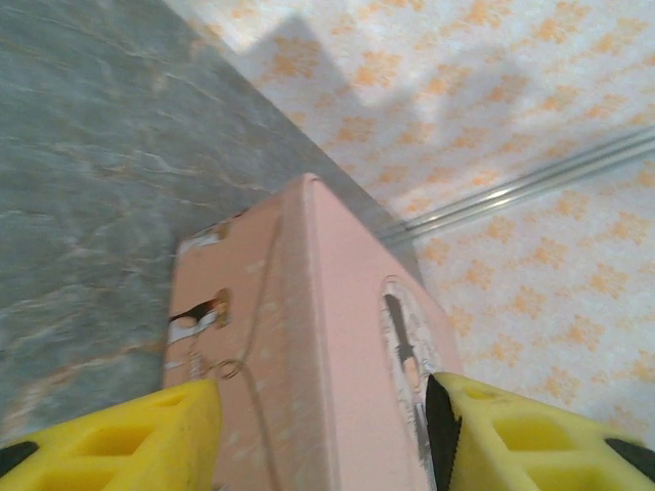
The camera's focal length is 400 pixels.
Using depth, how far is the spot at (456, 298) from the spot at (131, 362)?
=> The actual distance between the spot at (456, 298) and the spot at (131, 362) is close to 26.8 inches.
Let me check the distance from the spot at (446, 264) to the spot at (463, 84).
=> Between the spot at (446, 264) and the spot at (463, 84), the distance is 15.4 inches.
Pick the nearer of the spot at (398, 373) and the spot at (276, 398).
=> Comparing the spot at (398, 373) and the spot at (276, 398), the smaller distance from the camera belongs to the spot at (276, 398).
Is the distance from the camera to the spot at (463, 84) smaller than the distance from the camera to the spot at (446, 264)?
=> Yes
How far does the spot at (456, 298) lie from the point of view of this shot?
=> The spot at (456, 298) has a depth from the camera of 30.0 inches.
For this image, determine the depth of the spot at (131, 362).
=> In camera coordinates, the spot at (131, 362) has a depth of 6.7 inches.
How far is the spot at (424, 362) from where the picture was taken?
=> The distance between the lens and the spot at (424, 362) is 10.0 inches.
